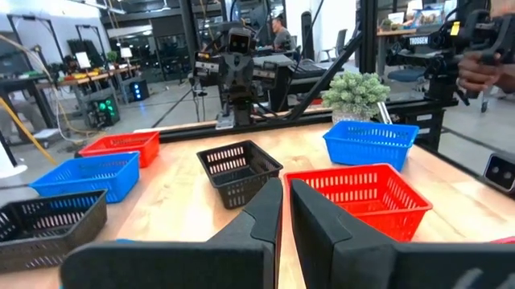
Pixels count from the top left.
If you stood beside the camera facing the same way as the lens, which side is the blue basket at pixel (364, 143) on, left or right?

Right

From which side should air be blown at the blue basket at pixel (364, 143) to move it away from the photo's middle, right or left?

Left

